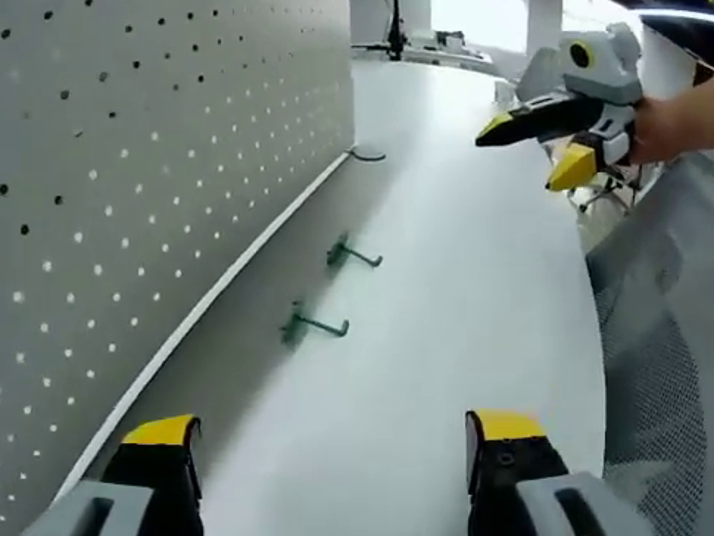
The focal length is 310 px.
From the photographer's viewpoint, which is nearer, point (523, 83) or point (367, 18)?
point (523, 83)

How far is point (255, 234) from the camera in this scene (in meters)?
0.301

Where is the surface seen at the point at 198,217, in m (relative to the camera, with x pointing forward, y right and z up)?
(0.218, -0.123, 0.040)

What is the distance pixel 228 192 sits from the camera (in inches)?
9.66

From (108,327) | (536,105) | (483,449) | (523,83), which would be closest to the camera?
(483,449)

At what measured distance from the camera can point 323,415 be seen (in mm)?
187

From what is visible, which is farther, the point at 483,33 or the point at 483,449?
the point at 483,33

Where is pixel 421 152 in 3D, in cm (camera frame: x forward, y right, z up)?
(48.8, 11.0, 19.2)

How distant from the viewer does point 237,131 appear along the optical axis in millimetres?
232

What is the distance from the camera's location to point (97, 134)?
0.382 feet

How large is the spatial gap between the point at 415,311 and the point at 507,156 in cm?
41.1

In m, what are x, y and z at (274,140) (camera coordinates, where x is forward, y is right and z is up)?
(0.285, -0.080, 0.128)

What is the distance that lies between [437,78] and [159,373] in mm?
1366

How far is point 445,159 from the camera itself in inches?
18.43

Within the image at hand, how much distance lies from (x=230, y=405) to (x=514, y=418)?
0.179m

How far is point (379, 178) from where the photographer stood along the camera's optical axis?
1.363ft

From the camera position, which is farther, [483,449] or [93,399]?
[93,399]

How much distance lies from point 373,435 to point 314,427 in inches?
1.51

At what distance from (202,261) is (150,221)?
0.067 meters

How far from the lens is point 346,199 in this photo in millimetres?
377

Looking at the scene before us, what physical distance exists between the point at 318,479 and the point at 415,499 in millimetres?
61

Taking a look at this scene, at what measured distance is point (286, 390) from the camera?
200mm

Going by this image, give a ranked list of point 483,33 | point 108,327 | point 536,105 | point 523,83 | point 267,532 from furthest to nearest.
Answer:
1. point 483,33
2. point 523,83
3. point 536,105
4. point 108,327
5. point 267,532
